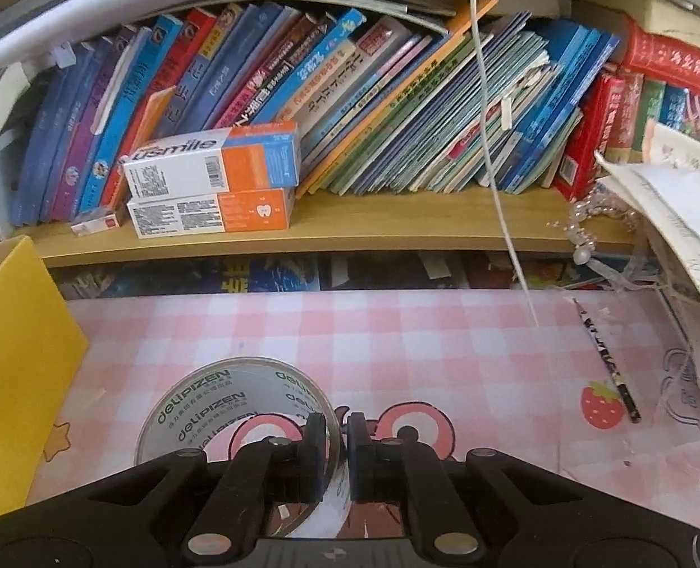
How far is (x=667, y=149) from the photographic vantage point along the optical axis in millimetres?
311

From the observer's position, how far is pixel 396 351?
0.970 feet

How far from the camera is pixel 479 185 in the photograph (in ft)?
1.310

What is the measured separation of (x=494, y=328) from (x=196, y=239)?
25.7 centimetres

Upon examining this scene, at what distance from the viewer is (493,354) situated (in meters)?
0.290

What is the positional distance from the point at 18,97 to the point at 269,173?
0.254m

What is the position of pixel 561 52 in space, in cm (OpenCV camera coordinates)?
(19.3, -21.6, 30.6)

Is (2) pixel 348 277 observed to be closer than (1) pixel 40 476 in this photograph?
No

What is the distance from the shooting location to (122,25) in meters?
0.277

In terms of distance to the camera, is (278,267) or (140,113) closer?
(140,113)

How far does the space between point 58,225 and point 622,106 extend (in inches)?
24.90

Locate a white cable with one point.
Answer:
(483, 115)

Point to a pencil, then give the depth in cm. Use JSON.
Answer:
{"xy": [607, 359], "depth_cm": 27.7}

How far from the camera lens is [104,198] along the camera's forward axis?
1.243ft

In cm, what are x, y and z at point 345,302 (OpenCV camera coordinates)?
(-0.4, 1.5, 33.6)

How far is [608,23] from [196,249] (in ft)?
1.528

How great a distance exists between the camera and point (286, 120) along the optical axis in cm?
33.7

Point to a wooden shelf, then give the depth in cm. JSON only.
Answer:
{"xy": [346, 230], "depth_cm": 34.6}

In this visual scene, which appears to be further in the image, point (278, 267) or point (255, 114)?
point (278, 267)

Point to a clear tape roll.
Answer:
(228, 404)

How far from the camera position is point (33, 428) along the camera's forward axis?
22.1cm
